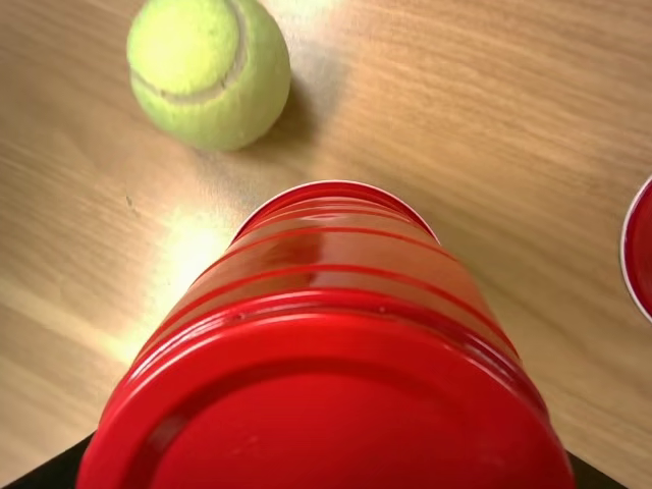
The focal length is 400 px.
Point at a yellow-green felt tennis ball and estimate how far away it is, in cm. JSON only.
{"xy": [209, 60], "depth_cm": 13.5}
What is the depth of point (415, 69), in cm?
18.7
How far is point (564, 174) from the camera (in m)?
0.179
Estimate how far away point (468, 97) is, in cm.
18.4
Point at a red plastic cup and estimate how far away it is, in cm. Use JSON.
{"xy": [637, 229], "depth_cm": 17.3}
